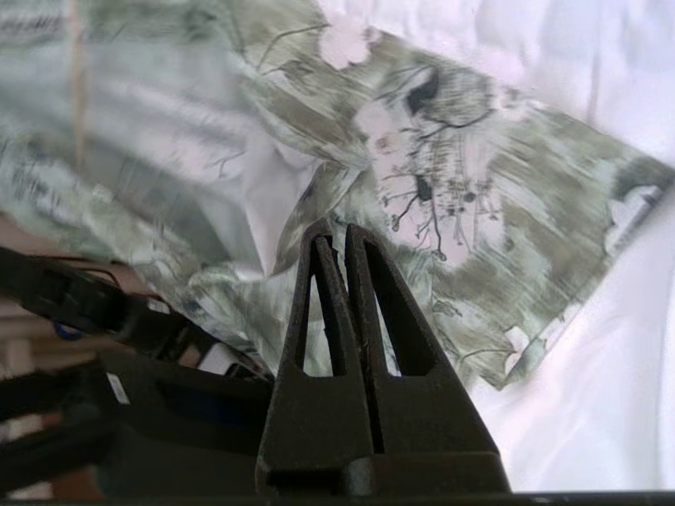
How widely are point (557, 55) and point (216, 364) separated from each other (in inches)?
21.10

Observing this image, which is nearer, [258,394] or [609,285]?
[609,285]

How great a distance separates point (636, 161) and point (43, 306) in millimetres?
650

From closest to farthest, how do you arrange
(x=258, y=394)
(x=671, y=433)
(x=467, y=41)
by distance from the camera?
1. (x=671, y=433)
2. (x=467, y=41)
3. (x=258, y=394)

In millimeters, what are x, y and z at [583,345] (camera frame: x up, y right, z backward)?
(-58, 152, -291)

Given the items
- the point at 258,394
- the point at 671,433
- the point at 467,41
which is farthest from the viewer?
the point at 258,394

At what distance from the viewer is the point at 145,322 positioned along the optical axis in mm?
678

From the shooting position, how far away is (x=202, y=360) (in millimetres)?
654

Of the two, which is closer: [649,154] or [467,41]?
[649,154]

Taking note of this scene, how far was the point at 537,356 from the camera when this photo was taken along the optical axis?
1.021 ft

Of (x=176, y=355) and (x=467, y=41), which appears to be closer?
(x=467, y=41)

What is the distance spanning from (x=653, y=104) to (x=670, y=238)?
0.076 m

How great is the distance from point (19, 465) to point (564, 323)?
1.291ft

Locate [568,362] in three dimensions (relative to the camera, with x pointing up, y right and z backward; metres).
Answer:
(-0.070, 0.146, -0.298)

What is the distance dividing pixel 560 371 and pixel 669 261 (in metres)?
0.093

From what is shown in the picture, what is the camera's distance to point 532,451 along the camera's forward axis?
0.313m

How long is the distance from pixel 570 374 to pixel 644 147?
0.143 m

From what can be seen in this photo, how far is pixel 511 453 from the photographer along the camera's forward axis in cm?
32.1

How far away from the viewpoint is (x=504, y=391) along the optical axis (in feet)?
1.065

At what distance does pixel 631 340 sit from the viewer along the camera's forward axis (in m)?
0.267

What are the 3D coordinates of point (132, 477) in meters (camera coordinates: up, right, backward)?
(-0.178, -0.163, -0.346)

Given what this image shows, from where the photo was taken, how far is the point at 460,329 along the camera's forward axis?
0.328 m

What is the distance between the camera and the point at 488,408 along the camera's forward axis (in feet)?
1.084
